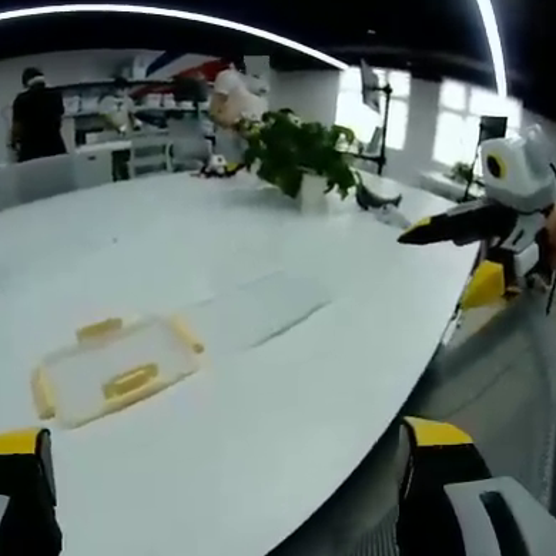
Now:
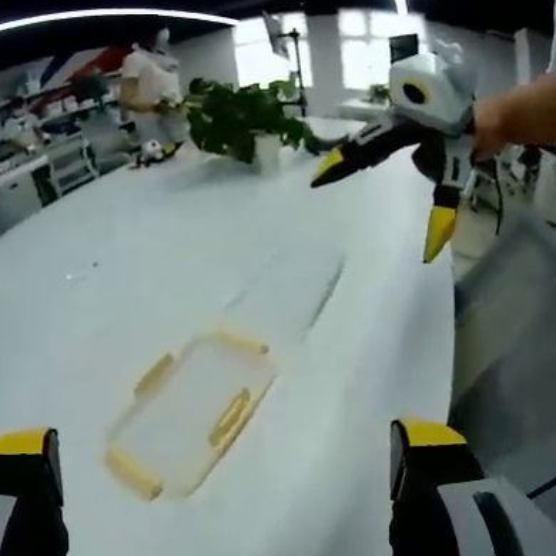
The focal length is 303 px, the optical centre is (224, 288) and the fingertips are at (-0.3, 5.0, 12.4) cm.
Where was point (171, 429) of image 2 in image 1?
[89, 375]
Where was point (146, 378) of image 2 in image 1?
[90, 327]
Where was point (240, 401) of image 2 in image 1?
[143, 372]
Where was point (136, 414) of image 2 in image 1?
[73, 355]
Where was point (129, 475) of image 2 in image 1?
[40, 393]
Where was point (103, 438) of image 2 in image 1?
[40, 360]
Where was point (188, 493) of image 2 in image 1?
[74, 426]
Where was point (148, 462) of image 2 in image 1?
[58, 390]
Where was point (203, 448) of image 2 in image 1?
[103, 398]
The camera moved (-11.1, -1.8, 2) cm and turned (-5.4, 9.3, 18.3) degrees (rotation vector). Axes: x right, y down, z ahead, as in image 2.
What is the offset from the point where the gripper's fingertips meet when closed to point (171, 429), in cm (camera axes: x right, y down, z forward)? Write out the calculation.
Match in image 1: (89, 375)
Lens distortion: too large to triangulate
Depth ≈ 26.8 cm
Right of the camera ≈ -5.1 cm
Down from the camera ≈ 13.7 cm
Offset = (right, down, depth) - fingertips = (-5.1, 13.7, 26.8) - (-0.3, 5.0, 12.4) = (-4.8, 8.7, 14.4) cm
Between the fingers? no
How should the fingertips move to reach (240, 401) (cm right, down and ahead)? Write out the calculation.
Match in image 1: (143, 372)
Lens distortion: small
With the camera's turn undone = (143, 372) rotated by (5.4, -9.3, -18.3) degrees = (119, 375)
Parallax in x = 119 - 240 = -121 px
Pixels from centre = 119 - 224 = -105 px
Depth = (focal length × move right - pixels from centre × move ahead) / parallax = (303 × (-11.1) - (-105) × 2) / (-121) = (-3363.3 - (-210)) / (-121) = -3153.3 / (-121) = 26.1 cm
Right of the camera ≈ 1.4 cm
Down from the camera ≈ 10.2 cm
Offset = (right, down, depth) - fingertips = (1.4, 10.2, 26.1) - (-0.3, 5.0, 12.4) = (1.7, 5.2, 13.7) cm
Between the fingers? no
